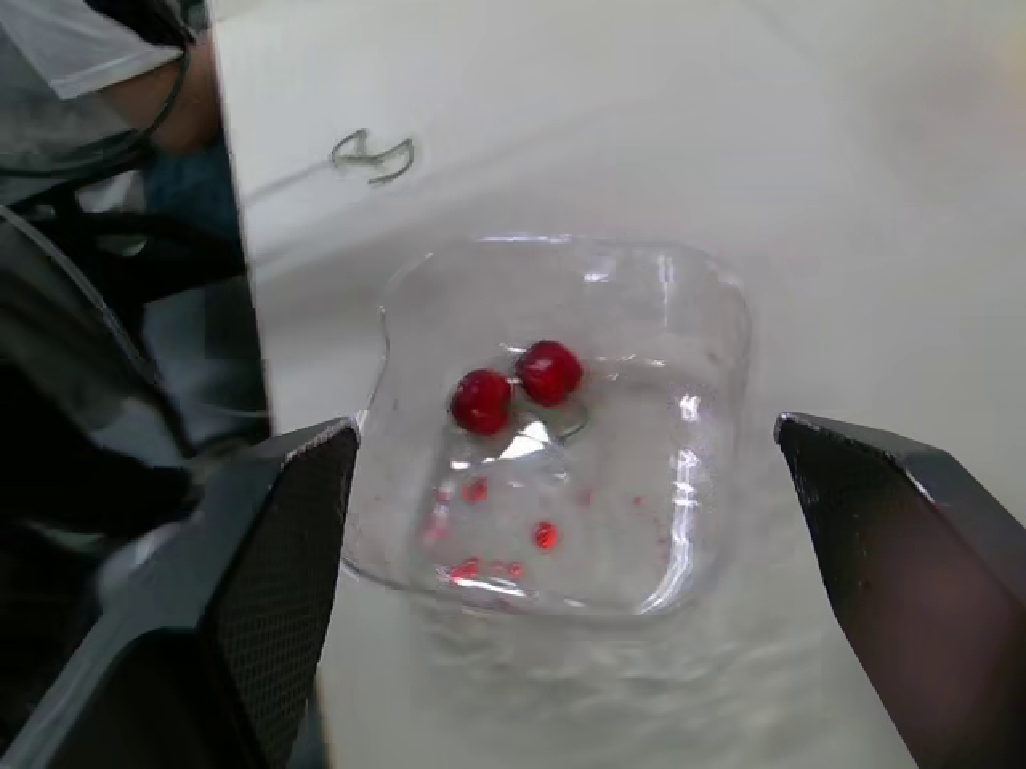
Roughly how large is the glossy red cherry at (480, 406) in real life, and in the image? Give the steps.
True size ≈ 3.0 cm
Endpoints: (480, 370), (480, 434)
Apparent size = 434 − 370 = 64 px
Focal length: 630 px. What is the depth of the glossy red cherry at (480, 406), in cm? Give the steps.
Distance from the camera = focal length × true size ÷ apparent size = 630 × 3.0 ÷ 64 = 29.5 cm
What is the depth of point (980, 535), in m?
0.062
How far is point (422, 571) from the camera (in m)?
0.276
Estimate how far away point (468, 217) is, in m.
0.380
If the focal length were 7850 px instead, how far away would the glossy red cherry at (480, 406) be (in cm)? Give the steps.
Distance from the camera = focal length × true size ÷ apparent size = 7850 × 3.0 ÷ 64 = 368.0 cm
